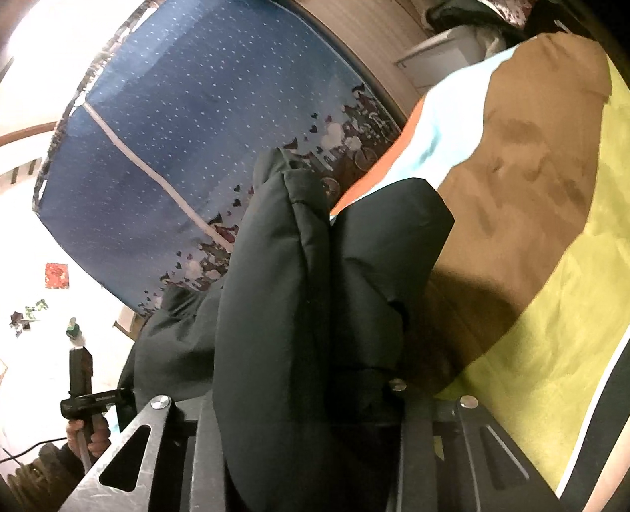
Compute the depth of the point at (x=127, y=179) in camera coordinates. Looks like 28 in.
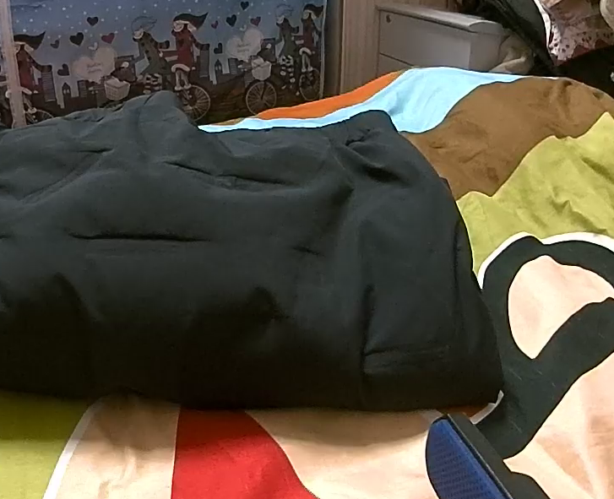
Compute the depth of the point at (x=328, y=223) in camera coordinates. Looks like 14 in.
